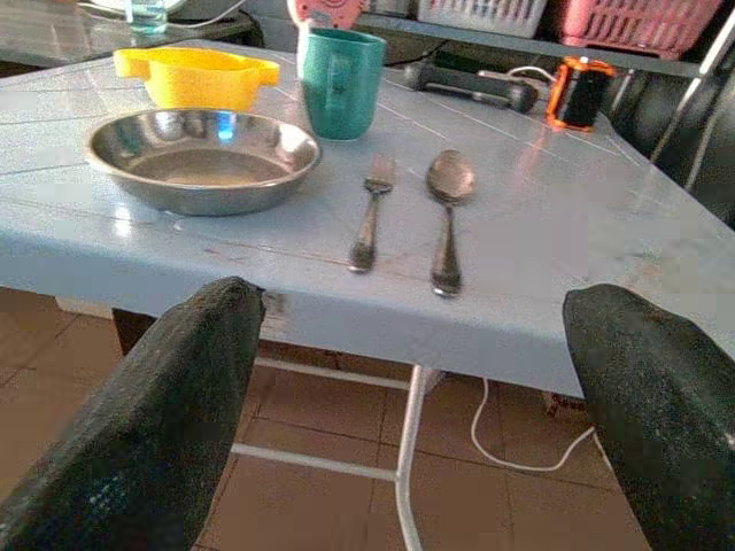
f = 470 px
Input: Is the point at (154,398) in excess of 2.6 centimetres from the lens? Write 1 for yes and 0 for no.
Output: 1
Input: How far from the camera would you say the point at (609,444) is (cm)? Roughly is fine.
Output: 8 centimetres.
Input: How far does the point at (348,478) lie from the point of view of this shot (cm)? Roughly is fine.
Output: 92 centimetres.
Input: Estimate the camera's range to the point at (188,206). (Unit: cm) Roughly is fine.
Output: 29 centimetres.
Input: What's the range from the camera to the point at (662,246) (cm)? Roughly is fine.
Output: 37 centimetres.
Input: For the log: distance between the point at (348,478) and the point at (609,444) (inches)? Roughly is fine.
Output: 37 inches.
